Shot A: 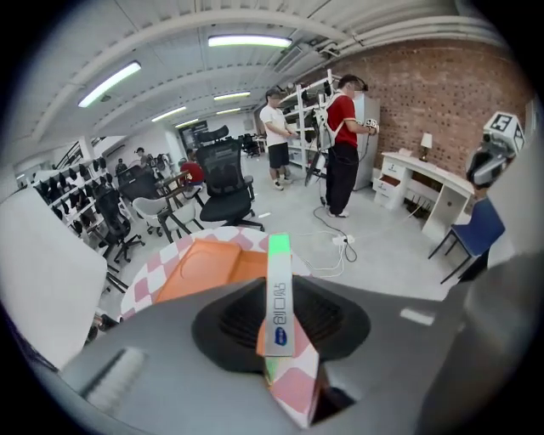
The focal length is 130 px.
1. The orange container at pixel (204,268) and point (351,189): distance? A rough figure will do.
About 1.5 meters
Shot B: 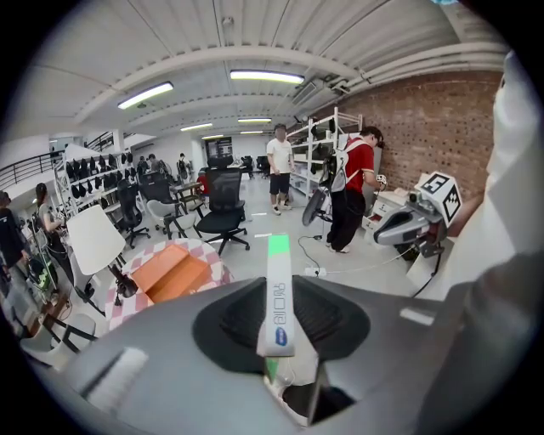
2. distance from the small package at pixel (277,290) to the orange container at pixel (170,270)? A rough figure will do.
About 0.5 meters
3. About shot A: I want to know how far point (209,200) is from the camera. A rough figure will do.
About 1.3 meters
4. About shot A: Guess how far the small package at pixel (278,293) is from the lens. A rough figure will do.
About 0.1 meters
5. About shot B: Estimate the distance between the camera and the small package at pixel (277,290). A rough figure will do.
About 0.1 meters
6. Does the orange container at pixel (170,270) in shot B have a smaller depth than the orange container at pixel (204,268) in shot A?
No
